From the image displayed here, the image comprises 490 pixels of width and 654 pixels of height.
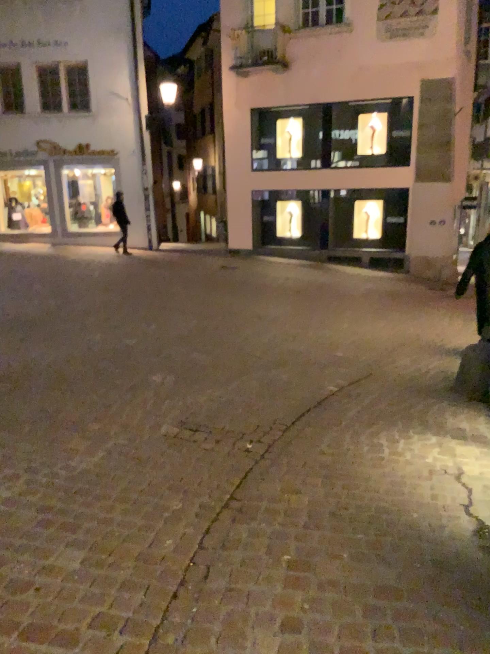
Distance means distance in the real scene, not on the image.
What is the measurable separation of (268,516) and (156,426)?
1250 mm

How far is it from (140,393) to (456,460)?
2.24 metres

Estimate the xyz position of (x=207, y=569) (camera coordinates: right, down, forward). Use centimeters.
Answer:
(-14, 95, 209)

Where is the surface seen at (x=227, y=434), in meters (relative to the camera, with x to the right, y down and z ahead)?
(-0.11, 0.73, 3.48)

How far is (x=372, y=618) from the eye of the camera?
1.80 meters

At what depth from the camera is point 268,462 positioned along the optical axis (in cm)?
309

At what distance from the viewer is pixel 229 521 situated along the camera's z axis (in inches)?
95.9

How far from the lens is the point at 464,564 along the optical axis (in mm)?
2102

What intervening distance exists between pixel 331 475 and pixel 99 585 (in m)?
1.37

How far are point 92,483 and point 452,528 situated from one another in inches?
66.5

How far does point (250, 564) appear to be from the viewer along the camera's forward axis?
2.12 metres

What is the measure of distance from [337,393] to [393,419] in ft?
2.22

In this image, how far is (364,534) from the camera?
91.3 inches

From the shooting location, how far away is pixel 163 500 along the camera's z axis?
2590 mm

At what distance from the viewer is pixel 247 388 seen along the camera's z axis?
4426mm

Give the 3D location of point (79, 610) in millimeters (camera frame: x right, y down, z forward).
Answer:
(-555, 978, 1843)

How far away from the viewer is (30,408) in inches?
145
